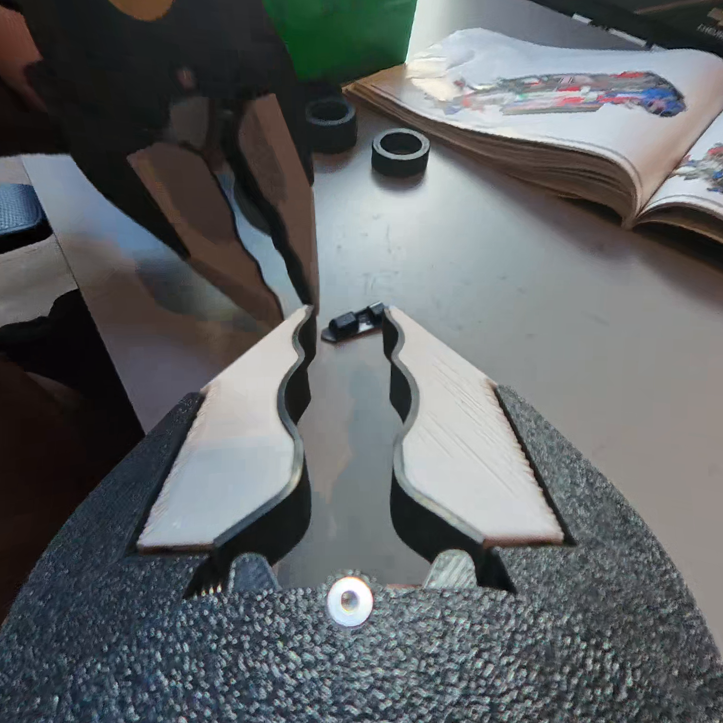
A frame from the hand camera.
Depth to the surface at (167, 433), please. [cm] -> About 8.2 cm
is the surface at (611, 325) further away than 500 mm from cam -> No
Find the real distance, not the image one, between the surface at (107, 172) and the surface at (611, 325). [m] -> About 0.250 m
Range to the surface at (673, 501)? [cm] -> About 17.3 cm
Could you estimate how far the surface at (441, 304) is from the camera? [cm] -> About 22.7 cm
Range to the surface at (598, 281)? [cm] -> About 23.9 cm
